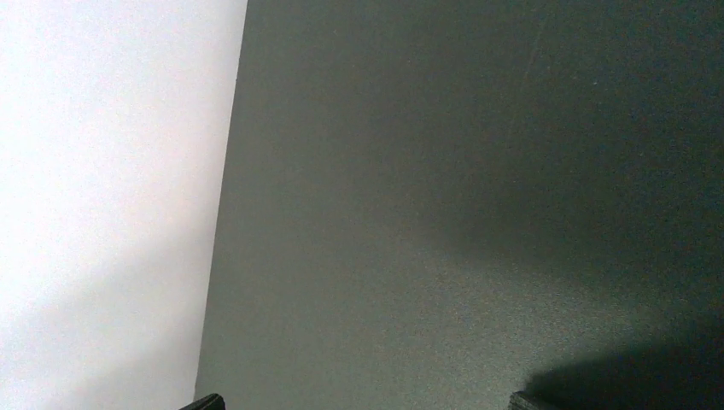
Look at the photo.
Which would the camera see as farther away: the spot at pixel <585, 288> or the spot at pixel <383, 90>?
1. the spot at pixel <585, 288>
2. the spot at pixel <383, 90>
2
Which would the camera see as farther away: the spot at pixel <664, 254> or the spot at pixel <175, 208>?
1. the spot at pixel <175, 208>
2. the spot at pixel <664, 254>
1
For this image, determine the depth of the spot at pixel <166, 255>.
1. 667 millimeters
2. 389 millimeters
2
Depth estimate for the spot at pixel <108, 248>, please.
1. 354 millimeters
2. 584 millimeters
1
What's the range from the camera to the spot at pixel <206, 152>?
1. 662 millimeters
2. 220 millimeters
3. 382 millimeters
3
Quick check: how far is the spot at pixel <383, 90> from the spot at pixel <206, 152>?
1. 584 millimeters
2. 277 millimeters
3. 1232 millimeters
2
